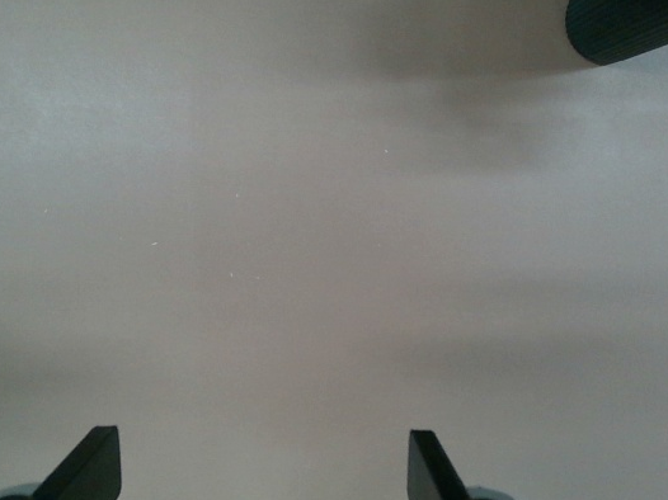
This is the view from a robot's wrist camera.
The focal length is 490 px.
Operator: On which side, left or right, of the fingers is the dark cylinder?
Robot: Right
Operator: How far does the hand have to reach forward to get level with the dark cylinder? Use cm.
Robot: 25.0 cm
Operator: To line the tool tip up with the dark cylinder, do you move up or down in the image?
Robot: Up
